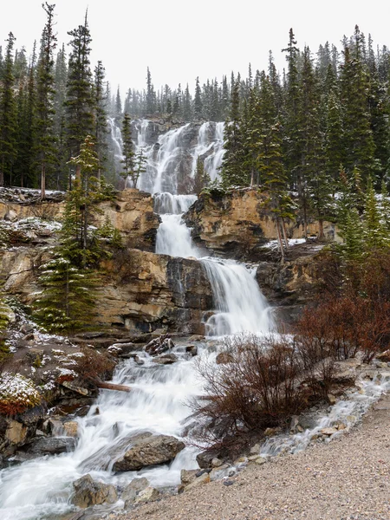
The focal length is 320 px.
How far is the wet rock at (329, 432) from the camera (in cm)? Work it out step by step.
Edge pixels: (321, 433), (336, 430)
Actual span: about 34.6 cm
Apparent span = sqrt((336 - 321)^2 + (433 - 430)^2) = 15 px
Distance = focal length * actual span / apparent span = 320 * 34.6 / 15 = 738.1 cm
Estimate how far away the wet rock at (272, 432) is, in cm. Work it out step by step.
Edge pixels: (263, 432), (280, 431)
Actual span: about 38.5 cm
Apparent span = sqrt((280 - 263)^2 + (432 - 431)^2) = 17 px
Distance = focal length * actual span / apparent span = 320 * 38.5 / 17 = 724.7 cm
